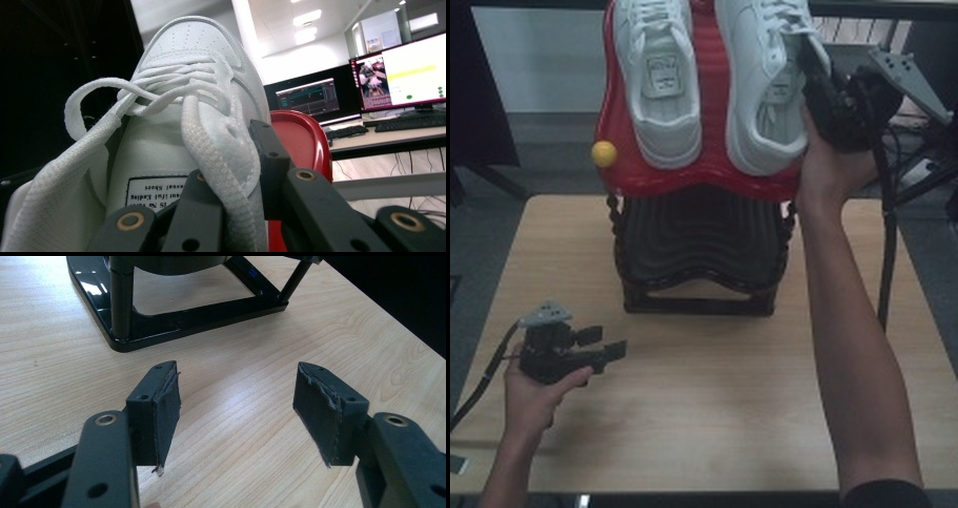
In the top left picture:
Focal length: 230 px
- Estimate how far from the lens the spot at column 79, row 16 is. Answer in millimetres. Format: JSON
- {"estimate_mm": 1338}
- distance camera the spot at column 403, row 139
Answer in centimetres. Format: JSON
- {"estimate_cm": 95.2}
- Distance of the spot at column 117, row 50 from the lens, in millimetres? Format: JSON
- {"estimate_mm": 1466}
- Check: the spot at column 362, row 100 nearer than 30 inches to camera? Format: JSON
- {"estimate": false}
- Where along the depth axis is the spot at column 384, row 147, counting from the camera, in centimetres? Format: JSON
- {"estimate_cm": 95.4}
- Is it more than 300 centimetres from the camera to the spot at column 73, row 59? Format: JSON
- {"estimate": false}
